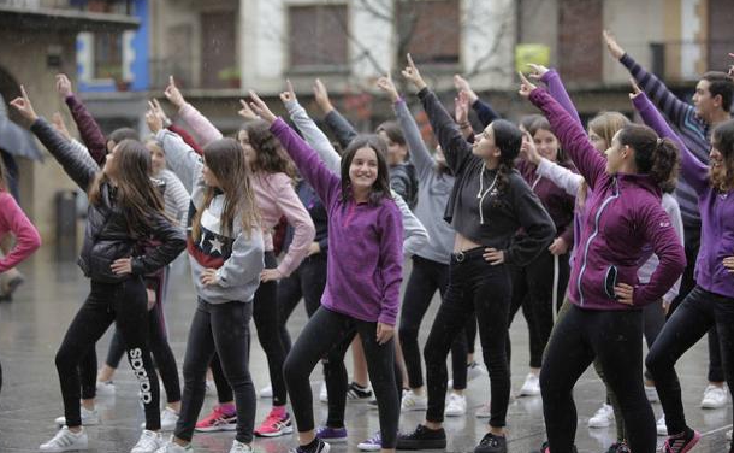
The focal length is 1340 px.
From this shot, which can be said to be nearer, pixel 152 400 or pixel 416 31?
pixel 152 400

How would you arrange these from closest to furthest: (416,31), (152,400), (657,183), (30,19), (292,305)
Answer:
(657,183), (152,400), (292,305), (30,19), (416,31)

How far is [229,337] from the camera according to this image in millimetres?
7164

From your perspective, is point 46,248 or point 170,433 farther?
point 46,248

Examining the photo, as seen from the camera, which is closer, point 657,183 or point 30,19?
point 657,183

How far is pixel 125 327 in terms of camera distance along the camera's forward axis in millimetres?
7492

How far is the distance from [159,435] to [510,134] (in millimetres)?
2559

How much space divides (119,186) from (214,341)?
3.44 ft

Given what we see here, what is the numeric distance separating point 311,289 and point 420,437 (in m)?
1.70

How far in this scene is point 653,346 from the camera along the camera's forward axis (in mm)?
7000

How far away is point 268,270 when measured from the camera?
26.1 feet

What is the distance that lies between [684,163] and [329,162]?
195 centimetres

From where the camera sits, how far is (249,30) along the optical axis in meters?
39.4

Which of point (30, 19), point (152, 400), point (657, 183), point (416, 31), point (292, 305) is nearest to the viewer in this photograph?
point (657, 183)

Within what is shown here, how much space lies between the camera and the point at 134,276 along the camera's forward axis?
7535mm

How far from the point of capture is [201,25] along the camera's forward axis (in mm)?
41128

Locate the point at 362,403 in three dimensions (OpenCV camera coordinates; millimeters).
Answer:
(-29, 1201, 9164)

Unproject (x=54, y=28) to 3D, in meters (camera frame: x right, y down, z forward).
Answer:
(-6.29, -3.99, 27.08)

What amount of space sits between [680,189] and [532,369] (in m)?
1.74

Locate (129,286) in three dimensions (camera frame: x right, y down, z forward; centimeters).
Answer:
(-133, 33, 752)

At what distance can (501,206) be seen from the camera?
7.45 meters

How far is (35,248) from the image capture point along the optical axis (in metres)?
7.85

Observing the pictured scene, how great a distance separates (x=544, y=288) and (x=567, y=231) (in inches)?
16.9
